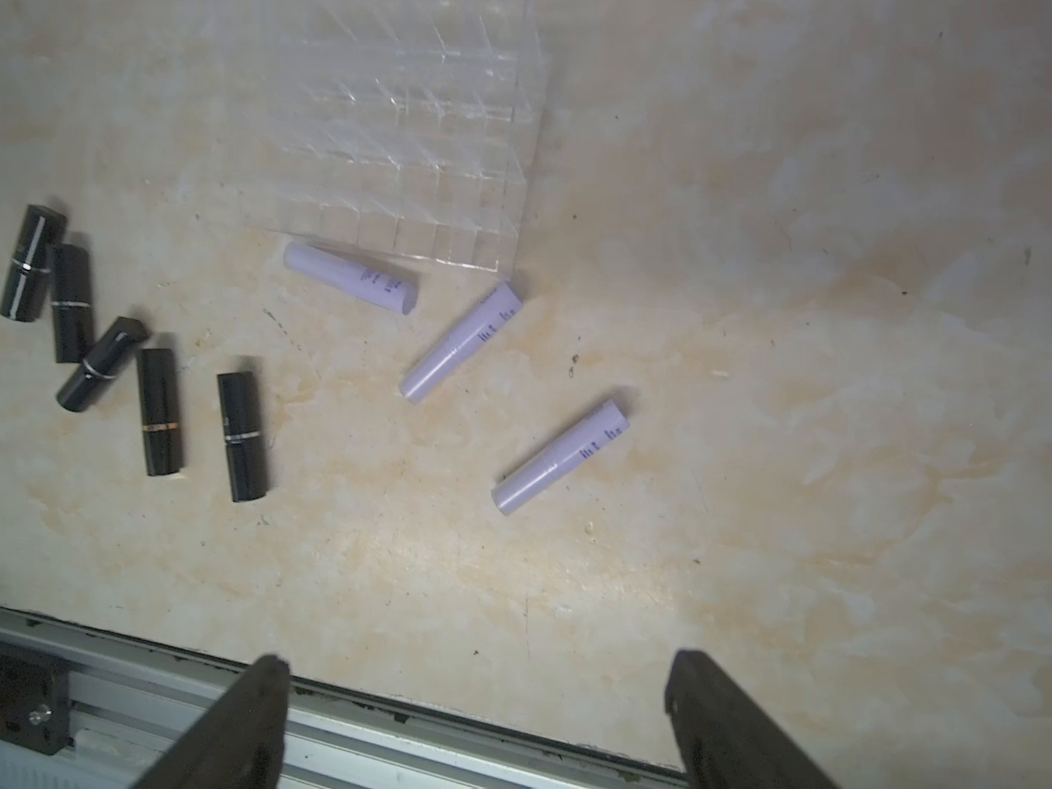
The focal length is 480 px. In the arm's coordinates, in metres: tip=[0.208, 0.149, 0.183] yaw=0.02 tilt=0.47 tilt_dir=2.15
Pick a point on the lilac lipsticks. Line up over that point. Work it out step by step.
Lilac lipsticks: at (560, 456)
Going straight down, the gripper lands at: (562, 469)
Offset right in the picture ≈ 0.000 m
Offset up in the picture ≈ 0.006 m
Picture right, in the arm's axes = (cos(yaw), sin(yaw)) = (cos(0.02), sin(0.02)) = (1.000, 0.020)
Picture up, in the arm's axes = (-sin(yaw), cos(yaw)) = (-0.020, 1.000)
Move = offset right × picture right + offset up × picture up = 0.000 × (1.000, 0.020) + 0.006 × (-0.020, 1.000) = (0.000, 0.006) m
Goal = tip + move = (0.208, 0.149) + (0.000, 0.006) = (0.208, 0.155) m
Distance to move = √(0.000² + 0.006²) = 0.006 m
Lined up before moving (within 0.02 m)? 0.006 < 0.02, so yes
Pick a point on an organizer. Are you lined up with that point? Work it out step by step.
Organizer: at (408, 118)
Going straight down, the gripper lands at: (562, 469)
Offset right in the picture ≈ -0.088 m
Offset up in the picture ≈ 0.178 m
Picture right, in the arm's axes = (cos(yaw), sin(yaw)) = (cos(0.02), sin(0.02)) = (1.000, 0.020)
Picture up, in the arm's axes = (-sin(yaw), cos(yaw)) = (-0.020, 1.000)
Move = offset right × picture right + offset up × picture up = -0.088 × (1.000, 0.020) + 0.178 × (-0.020, 1.000) = (-0.092, 0.176) m
Goal = tip + move = (0.208, 0.149) + (-0.092, 0.176) = (0.116, 0.325) m
Distance to move = √((-0.092)² + 0.176²) = 0.199 m
Lined up (within 0.02 m)? 0.199 ≥ 0.02, so no
